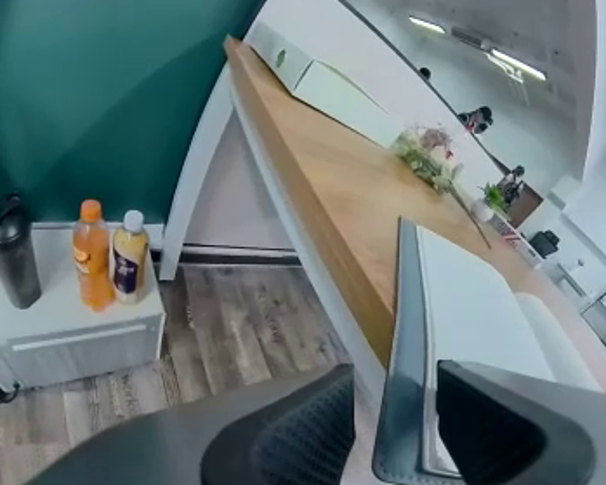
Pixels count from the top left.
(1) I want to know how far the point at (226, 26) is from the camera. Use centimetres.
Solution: about 54.2 centimetres
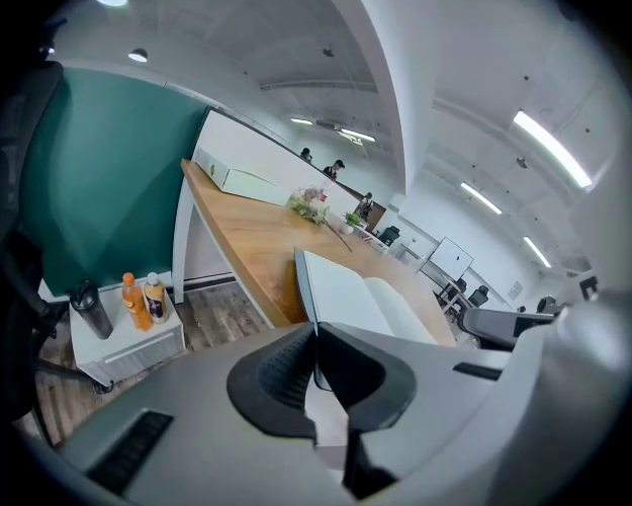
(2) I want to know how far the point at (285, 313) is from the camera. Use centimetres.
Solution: about 14.9 centimetres
